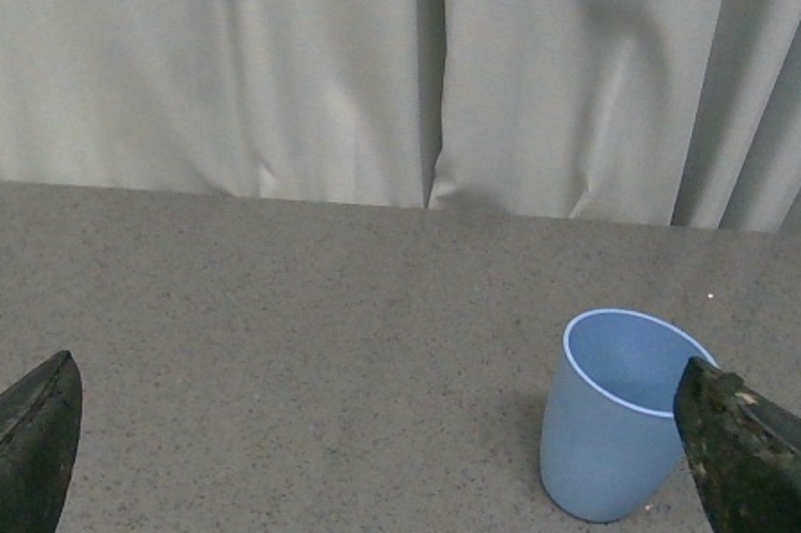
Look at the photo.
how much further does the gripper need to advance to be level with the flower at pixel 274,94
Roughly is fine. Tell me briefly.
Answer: I can't tell, because I don't see any flower.
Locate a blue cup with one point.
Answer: 614,415
